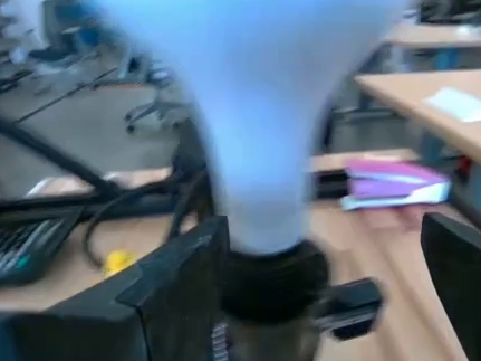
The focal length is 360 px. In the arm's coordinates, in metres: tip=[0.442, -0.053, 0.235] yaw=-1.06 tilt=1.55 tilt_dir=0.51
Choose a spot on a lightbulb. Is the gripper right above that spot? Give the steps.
Lightbulb: pixel (257, 100)
Spot straight below the gripper: below the image
Offset right in the image ~ -0.020 m
Offset up in the image ~ 0.011 m
Image right, in the arm's axes = (cos(yaw), sin(yaw)) = (cos(-1.06), sin(-1.06)) = (0.489, -0.872)
Image up, in the arm's axes = (-sin(yaw), cos(yaw)) = (0.872, 0.489)
Move = offset right * image right + offset up * image up = -0.020 * (0.489, -0.872) + 0.011 * (0.872, 0.489) = (0.000, 0.023) m
Target = tip + move = (0.442, -0.053) + (0.000, 0.023) = (0.442, -0.030) m
Distance to move = sqrt(0.000**2 + 0.023**2) = 0.023 m
Lined up (within 0.02 m)? 0.023 >= 0.02, so no
